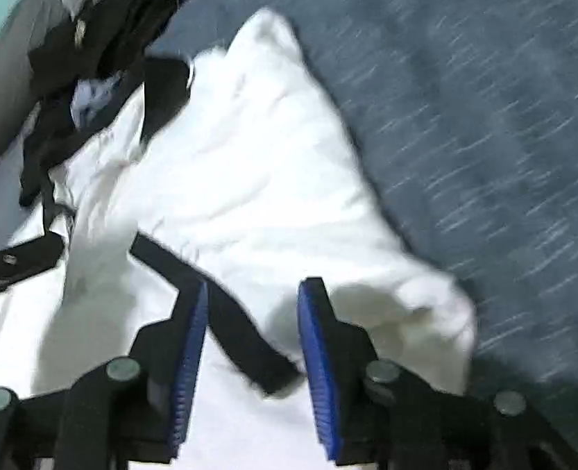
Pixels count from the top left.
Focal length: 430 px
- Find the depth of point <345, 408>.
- About 3 inches.
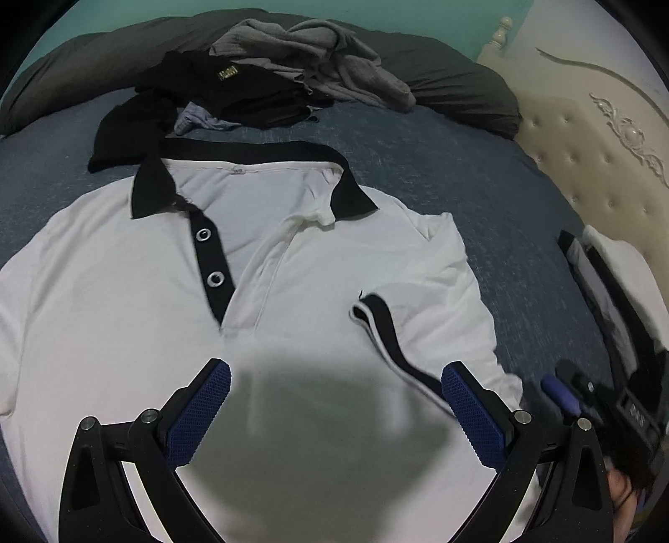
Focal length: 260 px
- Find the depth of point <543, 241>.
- About 15 inches.
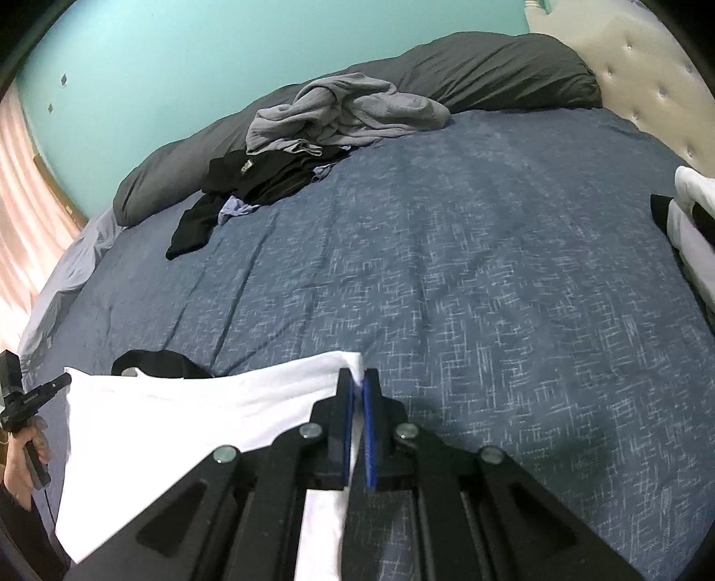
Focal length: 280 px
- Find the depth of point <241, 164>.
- About 20 inches.
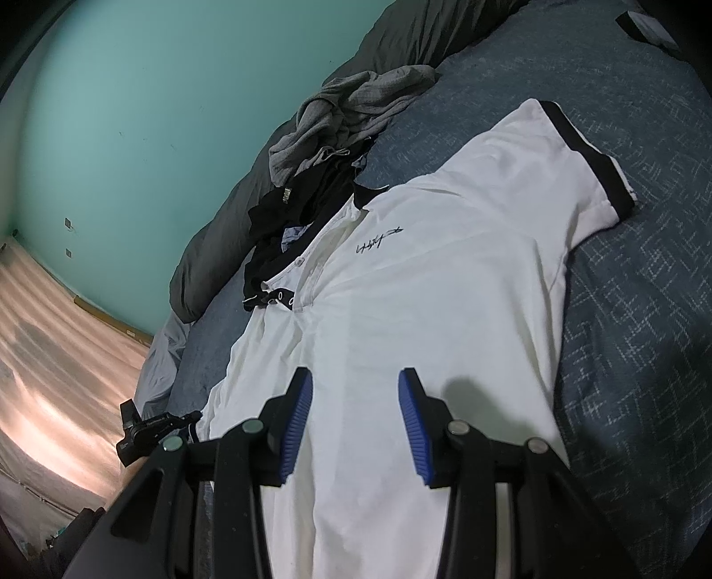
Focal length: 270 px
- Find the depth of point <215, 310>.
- About 34 inches.
